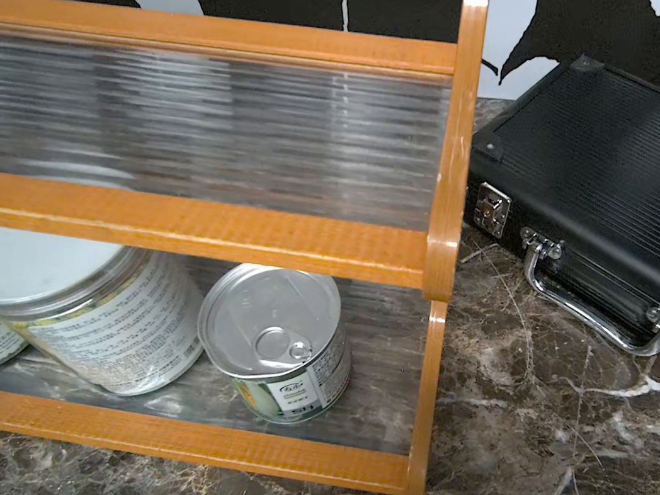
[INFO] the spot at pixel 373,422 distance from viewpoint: 269 mm
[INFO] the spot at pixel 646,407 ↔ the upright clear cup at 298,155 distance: not visible
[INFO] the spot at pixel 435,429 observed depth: 259 mm
